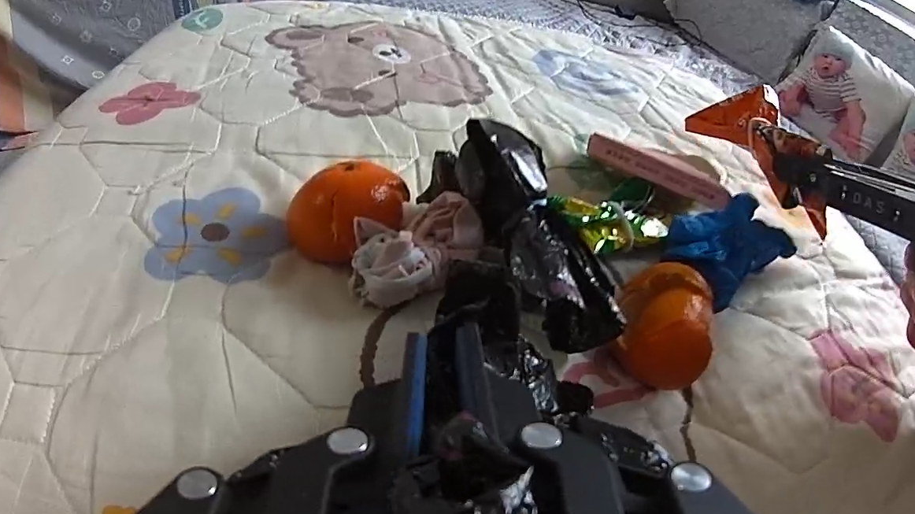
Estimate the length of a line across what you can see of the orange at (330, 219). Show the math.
Physical size ≈ 6.3 cm
Edge pixels: (293, 245), (397, 173)
Size in pixels = √((397 − 293)² + (245 − 173)²) = 126 px
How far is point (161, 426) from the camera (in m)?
0.143
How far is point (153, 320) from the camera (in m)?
0.179
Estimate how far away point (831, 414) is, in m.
0.177
